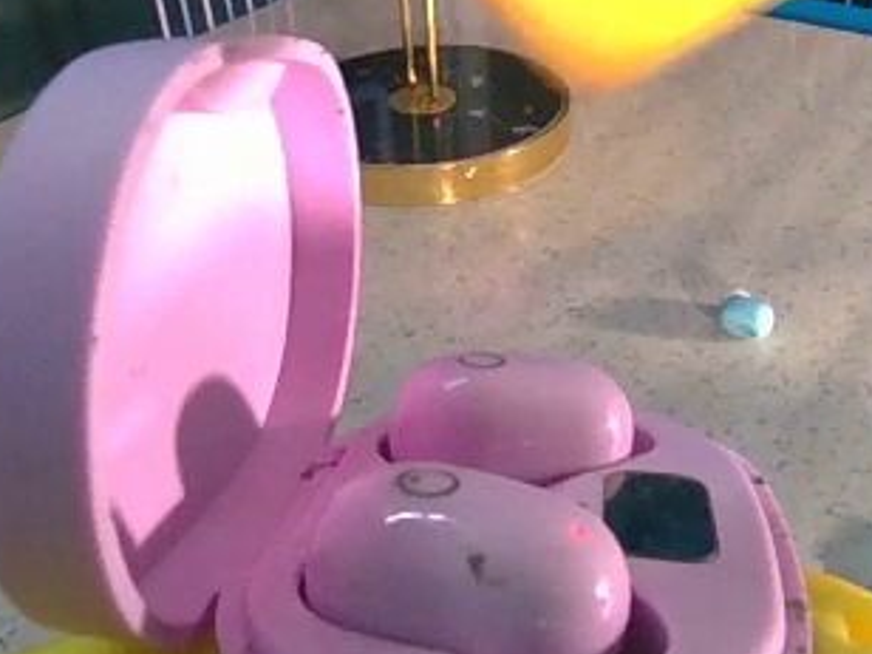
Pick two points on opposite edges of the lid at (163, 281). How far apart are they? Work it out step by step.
True size ≈ 3.5 cm
Edge pixels: (124, 636), (190, 39)
Size in the image = √((190 − 124)² + (636 − 39)²) = 601 px
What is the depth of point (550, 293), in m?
0.46
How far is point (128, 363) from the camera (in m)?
0.08
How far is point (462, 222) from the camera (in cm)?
51.0
